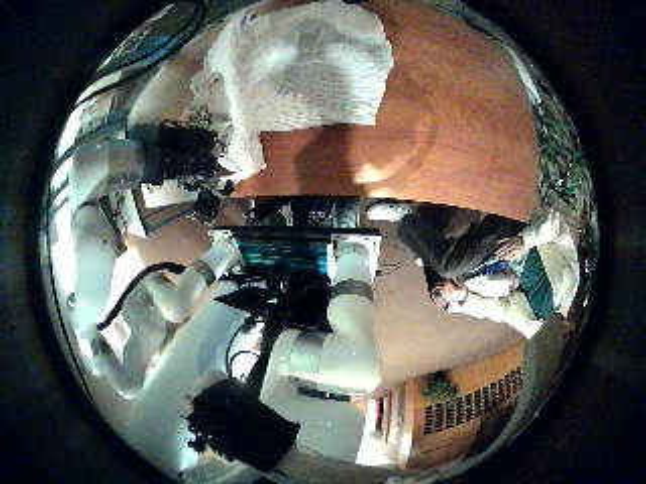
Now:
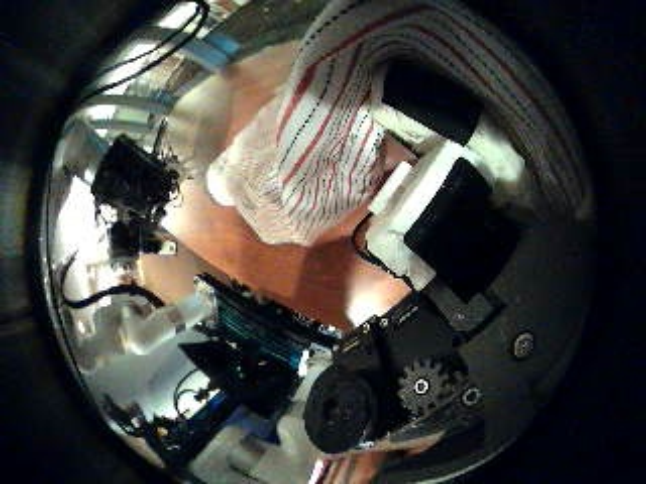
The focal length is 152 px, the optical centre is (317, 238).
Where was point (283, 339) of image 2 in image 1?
[305, 245]
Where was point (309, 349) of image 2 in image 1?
[332, 241]
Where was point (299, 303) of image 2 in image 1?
[310, 184]
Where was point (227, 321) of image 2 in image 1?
[251, 258]
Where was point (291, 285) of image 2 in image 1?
[299, 171]
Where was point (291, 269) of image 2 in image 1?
[295, 156]
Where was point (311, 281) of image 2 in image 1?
[314, 159]
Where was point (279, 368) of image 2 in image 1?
[310, 280]
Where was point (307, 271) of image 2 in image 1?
[308, 152]
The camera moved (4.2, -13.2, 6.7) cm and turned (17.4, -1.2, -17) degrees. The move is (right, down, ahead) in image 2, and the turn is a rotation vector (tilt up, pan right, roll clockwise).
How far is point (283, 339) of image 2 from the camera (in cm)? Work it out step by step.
Match in image 1: (305, 245)
Lens distortion: too large to triangulate
Depth ~ 35.3 cm
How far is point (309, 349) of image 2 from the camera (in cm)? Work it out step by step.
Match in image 1: (332, 241)
Lens distortion: too large to triangulate
Depth ~ 32.1 cm
